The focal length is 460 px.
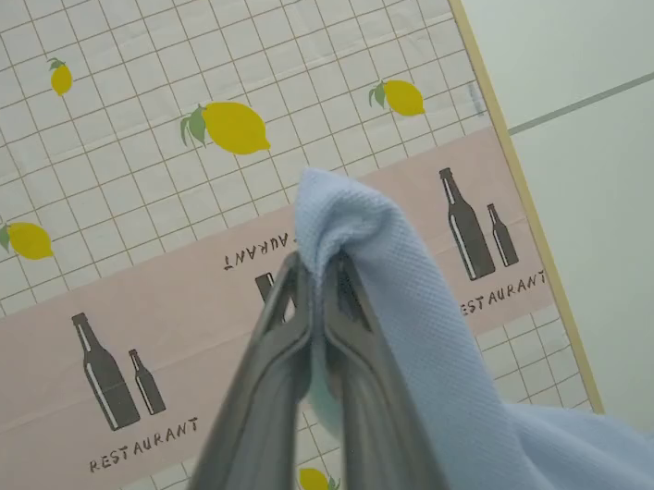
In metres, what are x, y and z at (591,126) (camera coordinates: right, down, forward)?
(0.545, -0.246, 0.944)

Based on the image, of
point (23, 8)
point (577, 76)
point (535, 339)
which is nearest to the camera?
point (23, 8)

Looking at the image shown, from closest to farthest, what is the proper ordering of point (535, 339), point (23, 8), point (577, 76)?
point (23, 8), point (535, 339), point (577, 76)

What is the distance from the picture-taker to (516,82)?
0.914 meters

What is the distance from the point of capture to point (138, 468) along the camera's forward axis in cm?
65.5

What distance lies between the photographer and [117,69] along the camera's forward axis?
0.620 m

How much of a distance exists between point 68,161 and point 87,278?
0.171 m

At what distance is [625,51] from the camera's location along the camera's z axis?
0.951 m

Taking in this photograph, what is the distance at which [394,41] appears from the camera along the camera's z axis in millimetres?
686

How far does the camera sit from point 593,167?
948 mm

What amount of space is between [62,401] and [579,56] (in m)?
1.136

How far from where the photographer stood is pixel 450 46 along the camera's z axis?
0.703 meters

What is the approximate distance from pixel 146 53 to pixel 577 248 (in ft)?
2.908

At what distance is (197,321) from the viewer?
0.659 metres

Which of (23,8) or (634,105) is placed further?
(634,105)

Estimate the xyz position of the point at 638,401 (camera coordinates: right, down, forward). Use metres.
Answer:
(0.666, 0.336, 0.989)

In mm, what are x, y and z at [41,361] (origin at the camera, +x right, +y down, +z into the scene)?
(-412, 168, 623)

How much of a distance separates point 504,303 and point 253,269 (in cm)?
40.2

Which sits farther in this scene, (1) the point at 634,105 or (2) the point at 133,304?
(1) the point at 634,105

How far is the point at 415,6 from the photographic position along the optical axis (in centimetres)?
68.8

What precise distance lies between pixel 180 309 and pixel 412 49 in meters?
0.528

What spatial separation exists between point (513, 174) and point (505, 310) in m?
0.218

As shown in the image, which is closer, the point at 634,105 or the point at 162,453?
the point at 162,453
